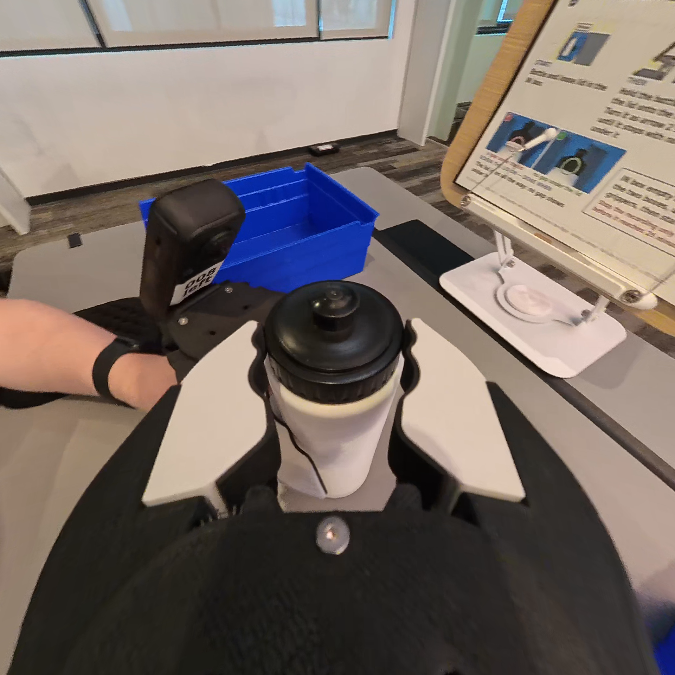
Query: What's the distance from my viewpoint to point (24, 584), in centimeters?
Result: About 22.6cm
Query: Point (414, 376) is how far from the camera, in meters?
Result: About 0.095m
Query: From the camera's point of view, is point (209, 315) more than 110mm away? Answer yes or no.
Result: Yes
